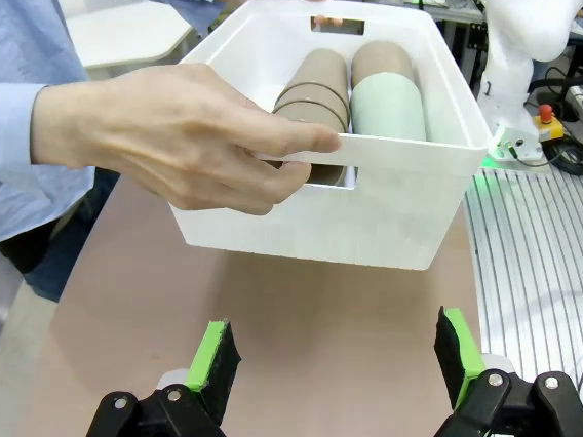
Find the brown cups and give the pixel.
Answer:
[317, 88]

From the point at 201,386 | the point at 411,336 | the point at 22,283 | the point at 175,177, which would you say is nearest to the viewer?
the point at 201,386

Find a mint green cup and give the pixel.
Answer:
(388,105)

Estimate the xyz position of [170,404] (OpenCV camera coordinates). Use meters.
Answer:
(-0.034, 0.052, 0.092)

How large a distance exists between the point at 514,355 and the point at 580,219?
41.5 centimetres

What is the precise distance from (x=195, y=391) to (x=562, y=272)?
0.773m

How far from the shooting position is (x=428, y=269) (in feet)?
1.610

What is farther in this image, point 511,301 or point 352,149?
point 511,301

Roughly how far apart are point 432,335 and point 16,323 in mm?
1835

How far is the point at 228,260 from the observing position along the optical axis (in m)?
0.520

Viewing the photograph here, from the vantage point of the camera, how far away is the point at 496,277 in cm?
62.4

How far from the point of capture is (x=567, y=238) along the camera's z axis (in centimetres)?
66.1

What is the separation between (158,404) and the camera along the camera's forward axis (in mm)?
99

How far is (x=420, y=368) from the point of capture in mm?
406

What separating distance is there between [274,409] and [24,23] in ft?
1.984

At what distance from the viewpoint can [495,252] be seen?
2.153 feet

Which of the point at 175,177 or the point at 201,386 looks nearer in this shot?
the point at 201,386

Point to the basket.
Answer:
[420,208]

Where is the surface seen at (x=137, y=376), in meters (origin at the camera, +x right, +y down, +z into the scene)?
(-0.196, 0.201, 0.415)

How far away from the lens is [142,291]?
49.4 centimetres
